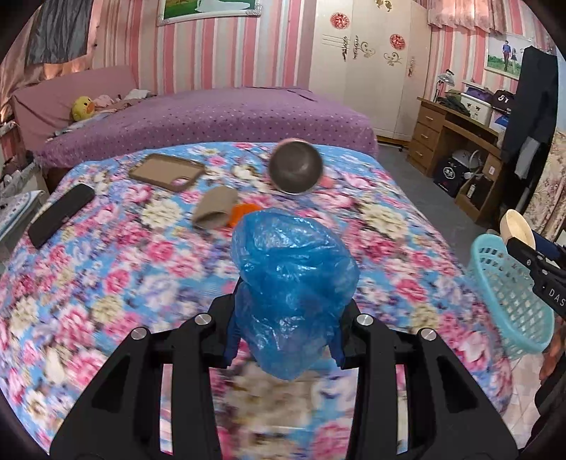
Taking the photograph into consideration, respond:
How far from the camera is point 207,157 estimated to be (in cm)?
36.0

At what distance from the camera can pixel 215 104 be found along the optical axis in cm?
100.9

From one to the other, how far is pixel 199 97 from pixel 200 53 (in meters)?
1.382

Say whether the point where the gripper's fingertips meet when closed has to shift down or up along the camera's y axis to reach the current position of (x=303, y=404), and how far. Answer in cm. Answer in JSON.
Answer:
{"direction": "down", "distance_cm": 8.6}

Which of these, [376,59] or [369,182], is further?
[376,59]

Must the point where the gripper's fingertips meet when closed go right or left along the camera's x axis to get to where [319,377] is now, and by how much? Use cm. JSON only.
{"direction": "right", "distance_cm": 2.6}

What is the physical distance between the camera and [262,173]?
34.6 centimetres

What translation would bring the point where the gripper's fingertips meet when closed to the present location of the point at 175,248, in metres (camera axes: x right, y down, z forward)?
(-0.113, -0.010, 0.081)

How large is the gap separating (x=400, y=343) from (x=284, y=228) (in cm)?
6.6

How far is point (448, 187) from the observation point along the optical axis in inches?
60.23

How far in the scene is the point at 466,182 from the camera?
1.327 meters

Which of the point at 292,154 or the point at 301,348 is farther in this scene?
the point at 292,154

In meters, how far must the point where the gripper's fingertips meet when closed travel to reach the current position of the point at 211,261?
0.101

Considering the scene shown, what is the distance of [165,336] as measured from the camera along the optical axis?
68 millimetres

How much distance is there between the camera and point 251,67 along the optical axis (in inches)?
86.05

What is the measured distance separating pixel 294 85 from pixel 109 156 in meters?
2.401

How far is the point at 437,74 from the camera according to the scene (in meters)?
1.716

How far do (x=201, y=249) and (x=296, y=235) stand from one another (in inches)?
6.22

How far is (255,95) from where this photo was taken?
1.346 m

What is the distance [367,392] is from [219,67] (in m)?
2.988

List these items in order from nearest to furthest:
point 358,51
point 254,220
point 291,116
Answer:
point 254,220 < point 291,116 < point 358,51

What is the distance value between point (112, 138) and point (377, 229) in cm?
113.3

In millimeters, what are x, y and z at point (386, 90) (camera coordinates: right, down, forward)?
(1212, -1573, 1993)

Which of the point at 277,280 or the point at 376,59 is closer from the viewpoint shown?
the point at 277,280

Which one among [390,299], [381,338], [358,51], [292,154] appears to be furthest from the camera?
[358,51]

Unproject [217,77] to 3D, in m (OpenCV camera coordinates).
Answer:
(-0.817, -1.846, 2.195)

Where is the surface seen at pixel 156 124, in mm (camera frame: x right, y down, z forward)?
(-568, -453, 791)
